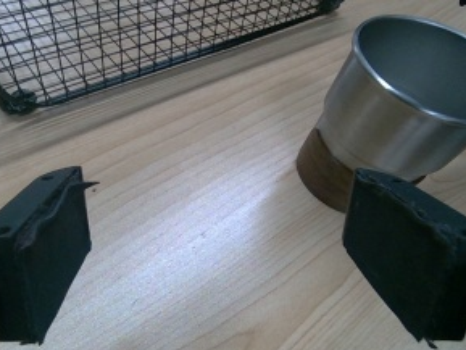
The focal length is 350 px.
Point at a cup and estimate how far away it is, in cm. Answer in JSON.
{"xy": [395, 125], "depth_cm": 15.2}
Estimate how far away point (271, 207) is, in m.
0.207
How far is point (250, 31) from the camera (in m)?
0.304
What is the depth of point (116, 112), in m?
0.232
